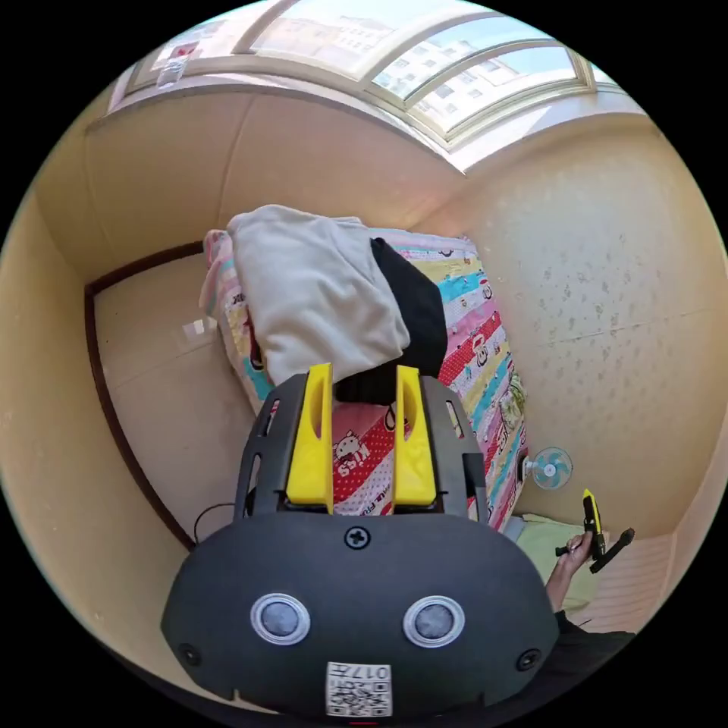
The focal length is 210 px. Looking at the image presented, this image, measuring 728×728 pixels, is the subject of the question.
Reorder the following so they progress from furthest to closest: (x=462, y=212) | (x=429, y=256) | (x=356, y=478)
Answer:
1. (x=462, y=212)
2. (x=429, y=256)
3. (x=356, y=478)

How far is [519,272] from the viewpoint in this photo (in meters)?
1.340

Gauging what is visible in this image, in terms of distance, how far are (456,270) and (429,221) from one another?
0.881 metres

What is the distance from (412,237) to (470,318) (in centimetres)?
61.0

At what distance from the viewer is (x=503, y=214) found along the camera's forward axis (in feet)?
3.986

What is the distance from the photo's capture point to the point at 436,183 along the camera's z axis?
1183 millimetres

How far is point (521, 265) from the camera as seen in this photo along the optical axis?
51.32 inches

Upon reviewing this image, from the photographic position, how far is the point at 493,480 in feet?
3.997

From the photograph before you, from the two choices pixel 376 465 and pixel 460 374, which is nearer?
pixel 376 465

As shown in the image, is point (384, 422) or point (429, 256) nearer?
point (384, 422)

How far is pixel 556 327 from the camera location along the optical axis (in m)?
1.278

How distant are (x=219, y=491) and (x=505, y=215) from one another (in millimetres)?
2677

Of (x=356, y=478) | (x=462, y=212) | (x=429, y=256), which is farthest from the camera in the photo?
(x=462, y=212)

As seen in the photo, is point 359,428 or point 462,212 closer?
point 359,428

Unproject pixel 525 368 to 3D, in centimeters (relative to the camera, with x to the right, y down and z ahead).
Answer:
(138.7, -2.3, 158.5)

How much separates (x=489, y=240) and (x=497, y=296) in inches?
18.85

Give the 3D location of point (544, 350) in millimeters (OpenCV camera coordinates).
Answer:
(1459, -166, 1417)

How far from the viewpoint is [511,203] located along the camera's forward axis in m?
1.131

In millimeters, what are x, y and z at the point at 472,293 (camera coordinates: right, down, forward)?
(702, -520, 1296)

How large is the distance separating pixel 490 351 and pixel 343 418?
3.968ft

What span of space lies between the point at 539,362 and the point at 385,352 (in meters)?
1.776

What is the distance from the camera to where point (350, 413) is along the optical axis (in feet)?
2.083

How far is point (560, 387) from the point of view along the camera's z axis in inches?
54.91
